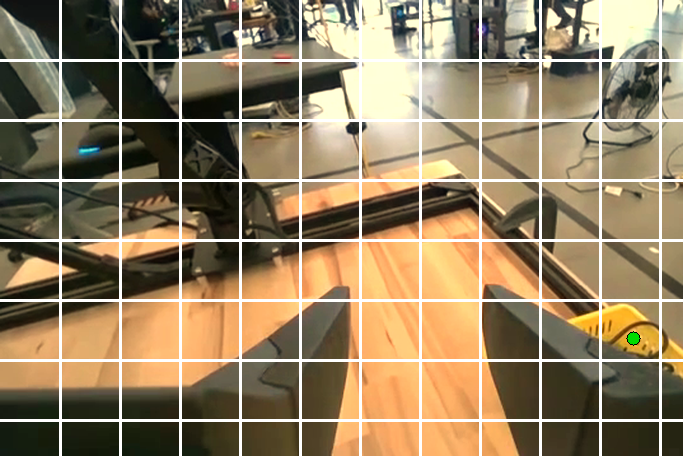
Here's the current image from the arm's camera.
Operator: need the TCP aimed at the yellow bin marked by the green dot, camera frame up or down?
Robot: down
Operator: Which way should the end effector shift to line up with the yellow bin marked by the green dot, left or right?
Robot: right
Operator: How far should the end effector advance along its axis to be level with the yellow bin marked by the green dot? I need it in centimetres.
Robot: 21.7 cm
